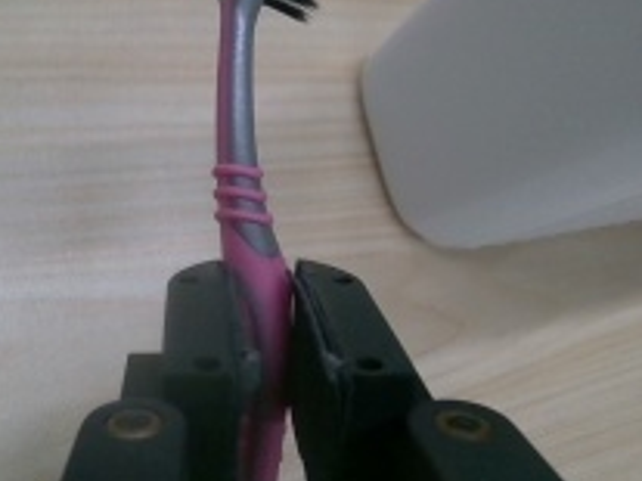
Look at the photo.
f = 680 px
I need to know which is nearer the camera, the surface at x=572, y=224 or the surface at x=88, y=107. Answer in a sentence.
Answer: From the camera's viewpoint, the closer of the surface at x=572, y=224 and the surface at x=88, y=107 is the surface at x=88, y=107.
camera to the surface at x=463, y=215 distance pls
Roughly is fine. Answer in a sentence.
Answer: In this image, the depth of the surface at x=463, y=215 is roughly 8 inches.
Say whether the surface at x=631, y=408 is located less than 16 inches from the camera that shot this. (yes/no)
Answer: Yes
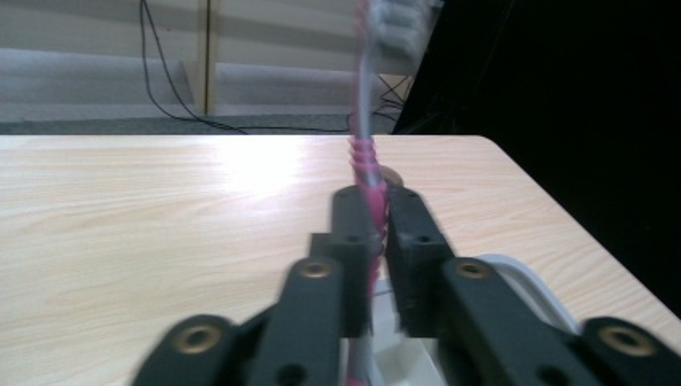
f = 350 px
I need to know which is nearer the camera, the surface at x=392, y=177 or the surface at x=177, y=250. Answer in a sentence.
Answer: From the camera's viewpoint, the closer of the surface at x=392, y=177 and the surface at x=177, y=250 is the surface at x=177, y=250.
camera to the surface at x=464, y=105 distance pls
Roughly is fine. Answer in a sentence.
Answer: In this image, the depth of the surface at x=464, y=105 is roughly 51 inches.
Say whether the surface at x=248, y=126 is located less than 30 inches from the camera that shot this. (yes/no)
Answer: No
